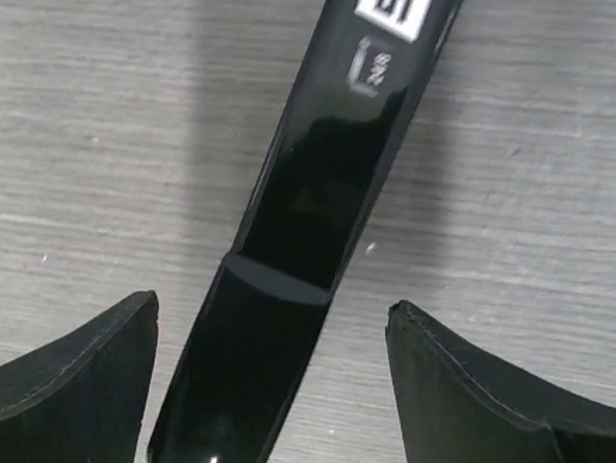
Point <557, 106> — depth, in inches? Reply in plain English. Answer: From the viewpoint of this photo, point <557, 106> is 5.9 inches away.
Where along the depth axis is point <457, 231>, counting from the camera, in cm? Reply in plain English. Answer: The distance between the lens and point <457, 231> is 16.6 centimeters.
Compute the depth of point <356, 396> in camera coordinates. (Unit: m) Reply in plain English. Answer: Point <356, 396> has a depth from the camera of 0.191 meters.
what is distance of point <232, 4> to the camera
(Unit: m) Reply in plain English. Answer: Looking through the camera, point <232, 4> is about 0.152 meters away.
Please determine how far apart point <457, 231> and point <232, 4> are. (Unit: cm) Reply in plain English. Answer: In the real scene, point <457, 231> and point <232, 4> are separated by 9.1 centimeters, point to point.
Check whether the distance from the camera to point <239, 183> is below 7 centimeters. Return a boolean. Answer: false
